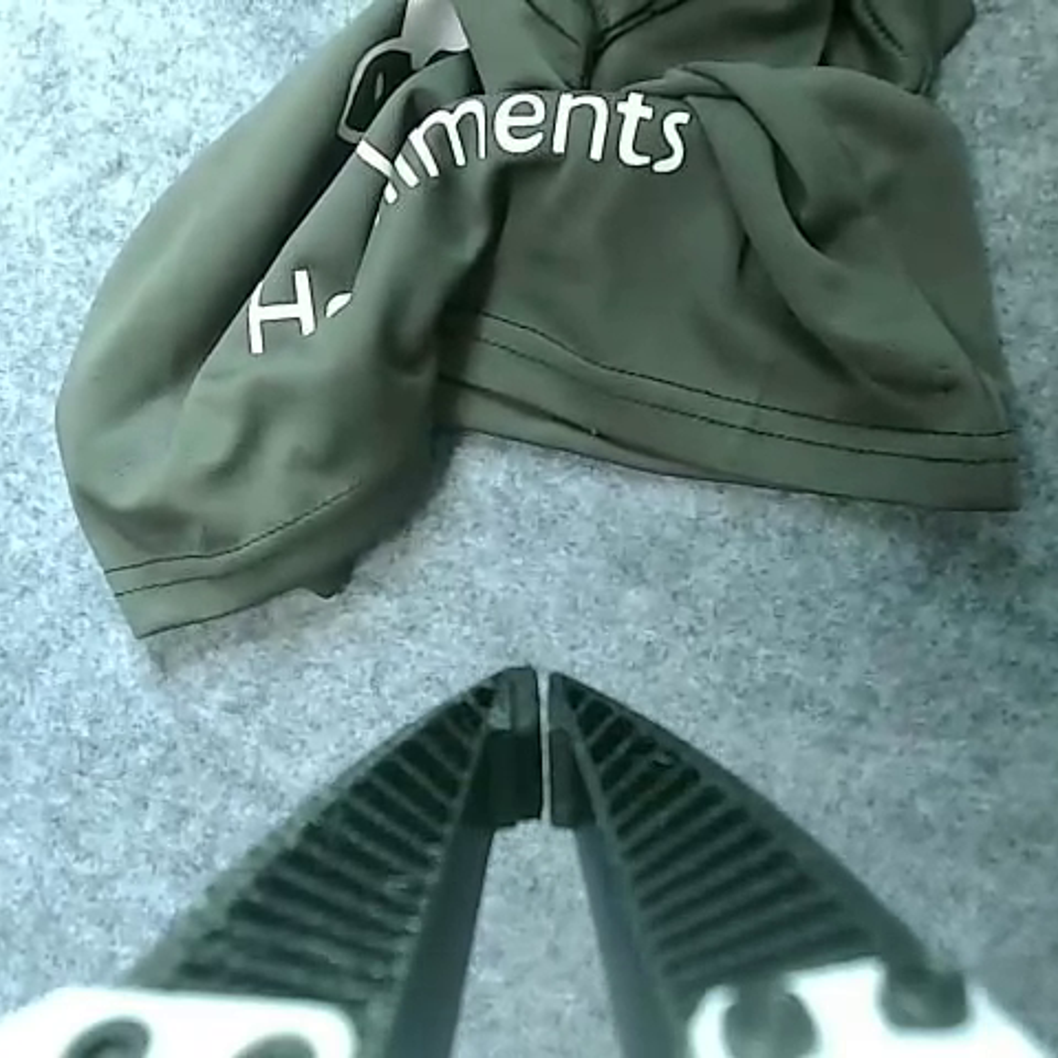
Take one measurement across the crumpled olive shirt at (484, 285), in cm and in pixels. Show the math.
True span ≈ 22.2 cm
Edges: (78, 346), (976, 212)
Apparent span = √((976 - 78)² + (346 - 212)²) = 908 px
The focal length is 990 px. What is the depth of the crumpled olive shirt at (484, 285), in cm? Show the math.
Depth = focal length · true span / apparent span = 990 · 22.2 / 908 = 24.2 cm
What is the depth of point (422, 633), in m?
0.26
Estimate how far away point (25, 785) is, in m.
0.27
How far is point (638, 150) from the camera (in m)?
0.22
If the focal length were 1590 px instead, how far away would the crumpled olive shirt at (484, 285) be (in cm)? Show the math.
Depth = focal length · true span / apparent span = 1590 · 22.2 / 908 = 38.9 cm
